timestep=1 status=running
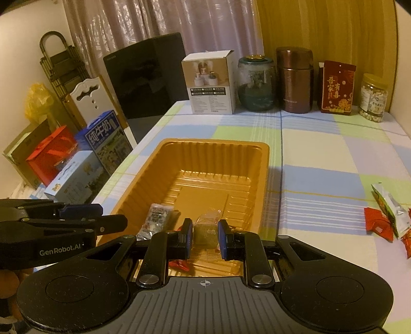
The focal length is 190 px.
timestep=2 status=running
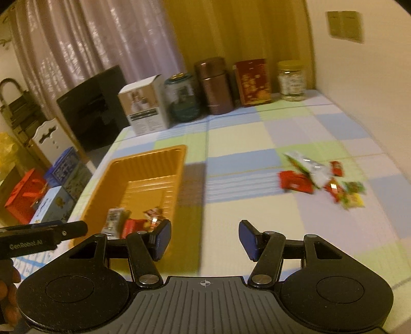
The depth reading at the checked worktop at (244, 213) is 33.1 cm.
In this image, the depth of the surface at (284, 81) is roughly 56.8 cm.
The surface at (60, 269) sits 5.1 cm from the camera.
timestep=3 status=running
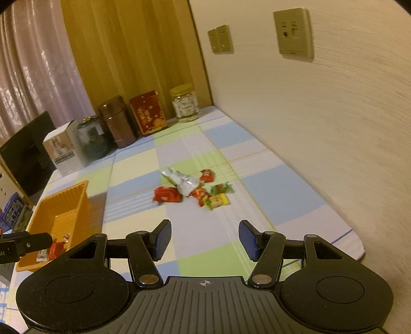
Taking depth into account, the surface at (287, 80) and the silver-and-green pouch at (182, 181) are 31.0 cm apart.
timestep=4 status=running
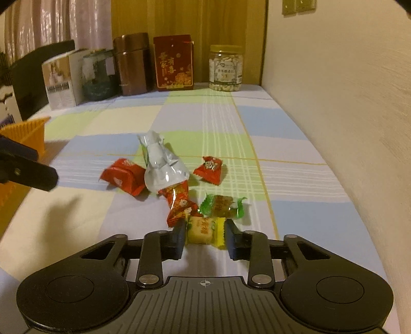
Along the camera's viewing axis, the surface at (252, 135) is 31.4 cm out.
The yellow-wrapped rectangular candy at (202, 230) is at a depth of 16.2 cm.
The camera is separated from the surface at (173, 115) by 38.0 cm.
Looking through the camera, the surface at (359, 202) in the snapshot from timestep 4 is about 18.3 cm away.
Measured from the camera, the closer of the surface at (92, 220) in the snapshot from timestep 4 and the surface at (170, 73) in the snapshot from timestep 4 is the surface at (92, 220) in the snapshot from timestep 4.
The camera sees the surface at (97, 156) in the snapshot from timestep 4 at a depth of 27.0 cm.
